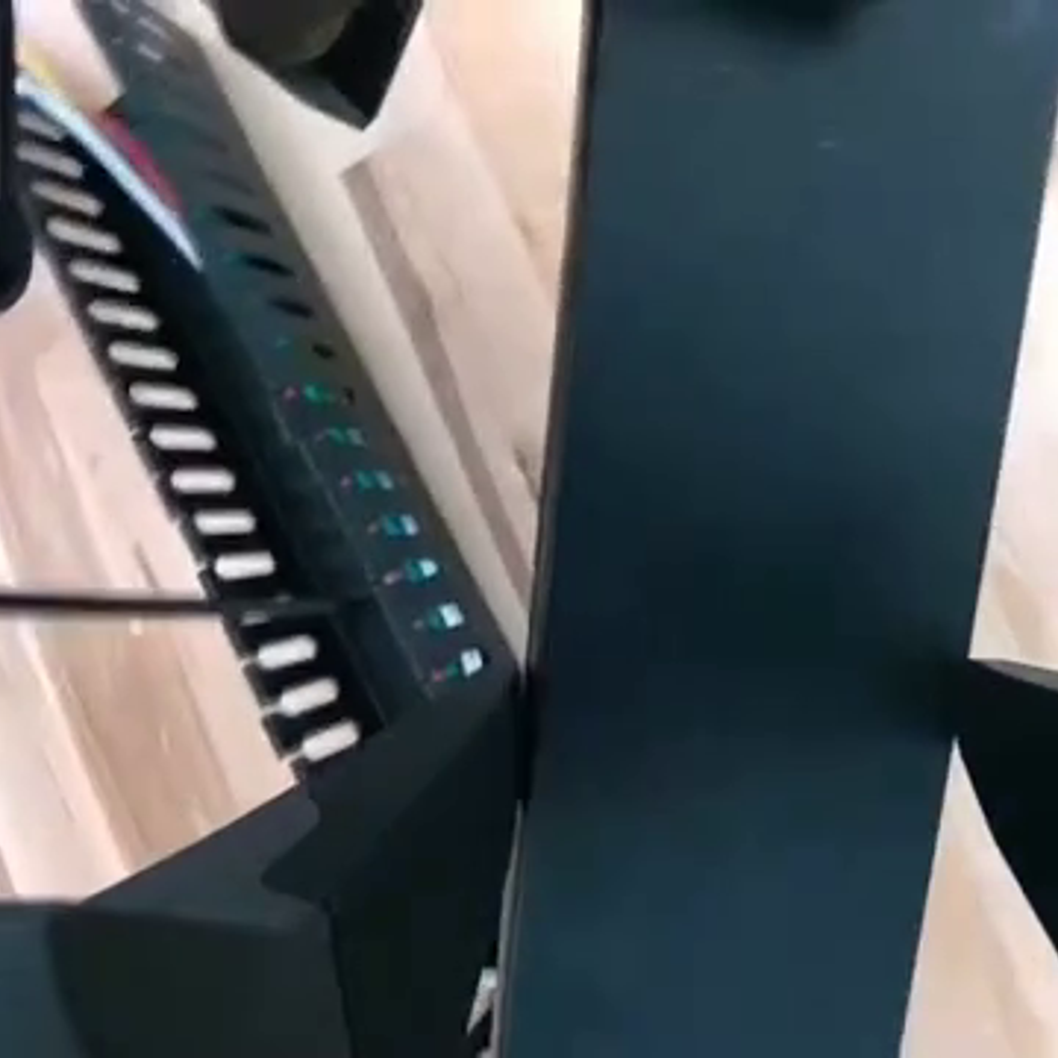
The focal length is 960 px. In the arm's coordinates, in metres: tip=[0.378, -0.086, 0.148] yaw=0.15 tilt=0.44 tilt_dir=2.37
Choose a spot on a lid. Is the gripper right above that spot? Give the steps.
Lid: at (780, 468)
Going straight down, the gripper lands at: (742, 695)
Offset right in the picture ~ 0.005 m
Offset up in the picture ~ 0.026 m
Picture right, in the arm's axes = (cos(yaw), sin(yaw)) = (cos(0.15), sin(0.15)) = (0.989, 0.149)
Picture up, in the arm's axes = (-sin(yaw), cos(yaw)) = (-0.149, 0.989)
Move = offset right * picture right + offset up * picture up = 0.005 * (0.989, 0.149) + 0.026 * (-0.149, 0.989) = (0.001, 0.026) m
New position = tip + move = (0.378, -0.086) + (0.001, 0.026) = (0.379, -0.060) m
Length of the move = sqrt(0.001**2 + 0.026**2) = 0.026 m
Lined up (within 0.02 m)? 0.026 >= 0.02, so no
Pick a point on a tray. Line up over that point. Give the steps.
Tray: at (251, 504)
Going straight down, the gripper lands at: (742, 695)
Offset right in the picture ~ -0.174 m
Offset up in the picture ~ 0.025 m
Picture right, in the arm's axes = (cos(yaw), sin(yaw)) = (cos(0.15), sin(0.15)) = (0.989, 0.149)
Picture up, in the arm's axes = (-sin(yaw), cos(yaw)) = (-0.149, 0.989)
Move = offset right * picture right + offset up * picture up = -0.174 * (0.989, 0.149) + 0.025 * (-0.149, 0.989) = (-0.176, -0.001) m
New position = tip + move = (0.378, -0.086) + (-0.176, -0.001) = (0.202, -0.087) m
Length of the move = sqrt((-0.176)**2 + (-0.001)**2) = 0.176 m
Lined up before moving (within 0.02 m)? 0.176 >= 0.02, so no
